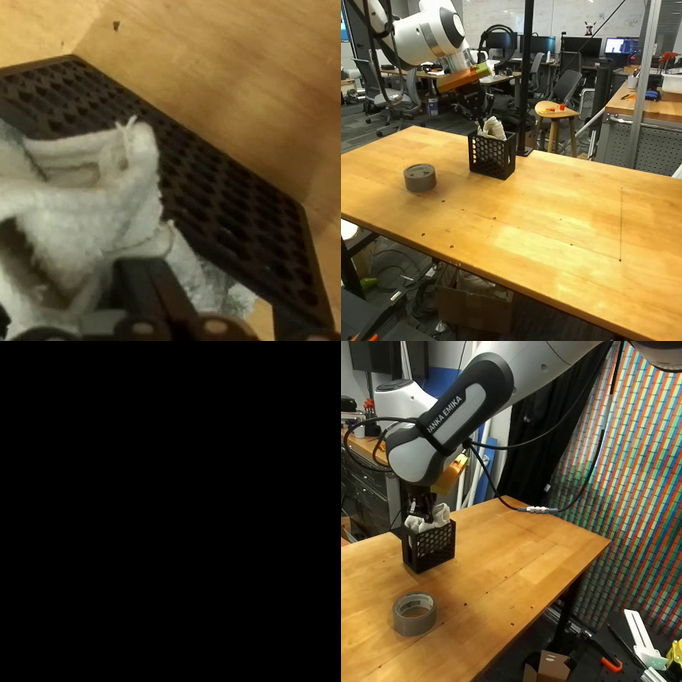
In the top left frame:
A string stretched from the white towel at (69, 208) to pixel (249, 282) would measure 6.9 cm.
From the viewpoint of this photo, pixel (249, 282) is 19.4 cm away.
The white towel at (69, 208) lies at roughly 15.1 cm from the camera.
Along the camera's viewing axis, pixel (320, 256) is 31.9 cm out.
